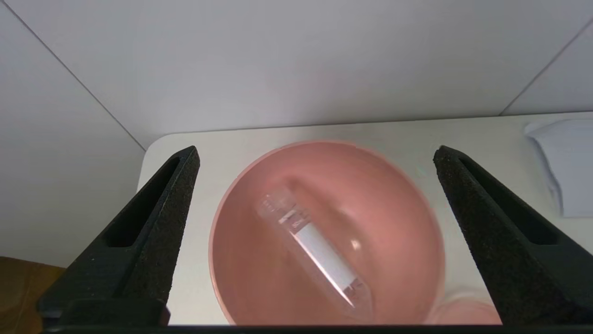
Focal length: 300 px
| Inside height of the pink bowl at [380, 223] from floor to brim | 6.6 cm |
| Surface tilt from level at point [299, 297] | 21° |
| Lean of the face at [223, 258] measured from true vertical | 15° |
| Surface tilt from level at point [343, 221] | 20° |
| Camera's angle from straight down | 26° |
